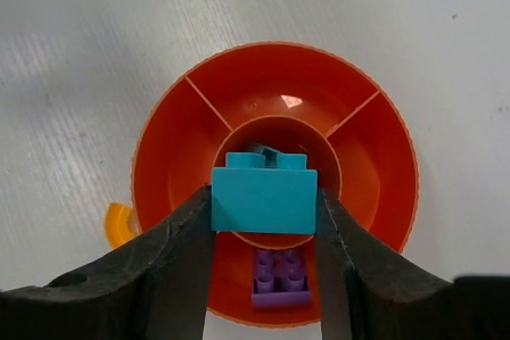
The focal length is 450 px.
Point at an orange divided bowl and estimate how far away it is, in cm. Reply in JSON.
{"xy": [289, 98], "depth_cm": 29.2}
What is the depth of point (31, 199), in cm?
31.3
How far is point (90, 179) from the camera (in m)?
0.32
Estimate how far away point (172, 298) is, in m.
0.09
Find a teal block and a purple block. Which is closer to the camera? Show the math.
Teal block: pixel (256, 198), depth ≈ 13.1 cm
Purple block: pixel (279, 270), depth ≈ 24.5 cm
Comparison: 13.1 < 24.5
Closer: teal block
